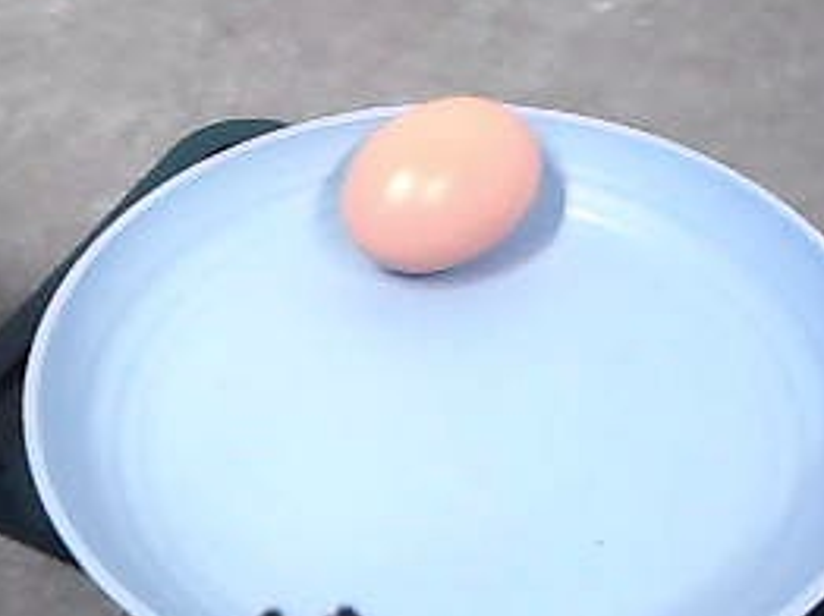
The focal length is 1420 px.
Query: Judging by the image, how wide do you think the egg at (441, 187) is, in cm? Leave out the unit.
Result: 5.4
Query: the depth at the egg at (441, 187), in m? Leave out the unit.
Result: 0.361
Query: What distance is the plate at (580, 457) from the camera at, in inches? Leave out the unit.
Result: 13.1
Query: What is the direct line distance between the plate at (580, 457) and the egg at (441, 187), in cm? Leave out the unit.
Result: 7.7
